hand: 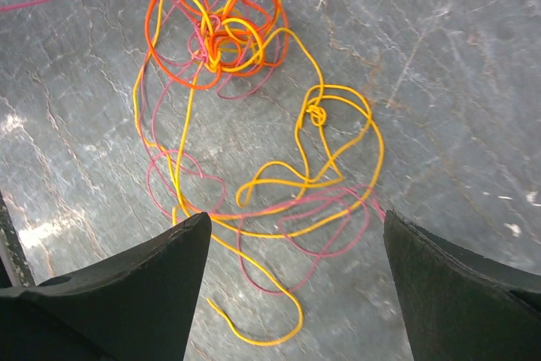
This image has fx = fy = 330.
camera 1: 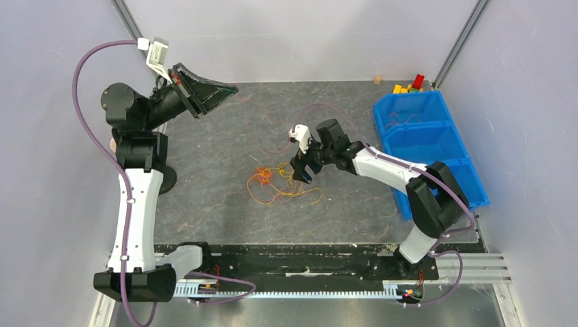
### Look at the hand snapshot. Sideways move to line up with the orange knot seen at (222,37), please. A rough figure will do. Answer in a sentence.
My estimate is 53 mm to the left.

